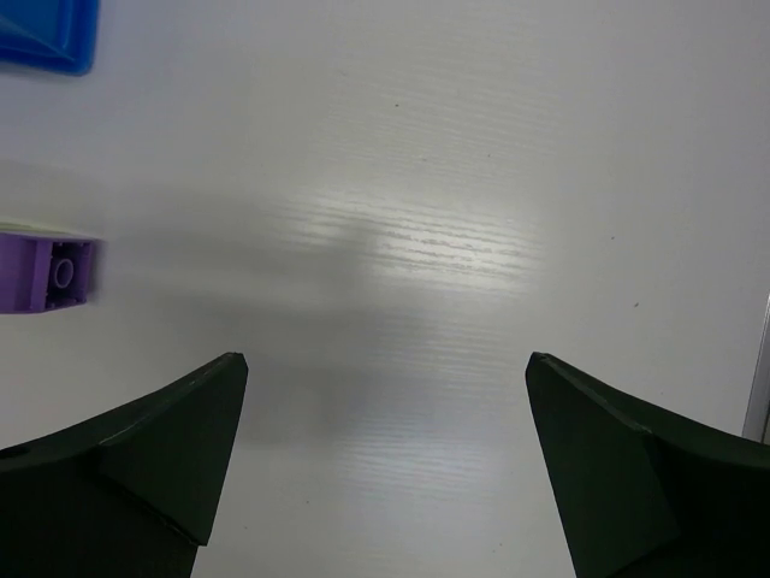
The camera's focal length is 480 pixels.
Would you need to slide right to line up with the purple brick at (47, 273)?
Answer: no
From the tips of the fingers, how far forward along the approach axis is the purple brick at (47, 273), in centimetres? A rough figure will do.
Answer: 5 centimeters
